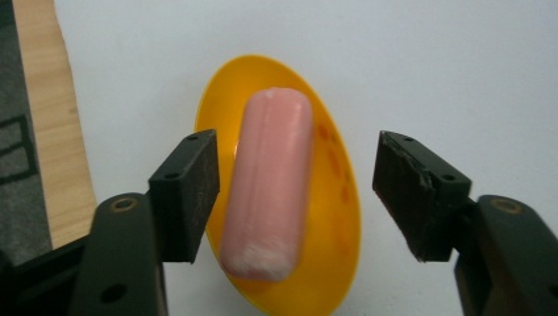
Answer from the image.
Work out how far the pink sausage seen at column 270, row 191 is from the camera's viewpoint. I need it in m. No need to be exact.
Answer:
0.13 m
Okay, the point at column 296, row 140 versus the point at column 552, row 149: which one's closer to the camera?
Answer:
the point at column 296, row 140
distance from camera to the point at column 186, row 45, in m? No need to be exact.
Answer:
0.21 m
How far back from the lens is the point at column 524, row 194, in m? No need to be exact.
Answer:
0.19 m
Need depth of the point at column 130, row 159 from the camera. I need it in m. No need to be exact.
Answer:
0.18 m
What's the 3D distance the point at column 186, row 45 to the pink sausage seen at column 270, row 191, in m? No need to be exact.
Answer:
0.14 m
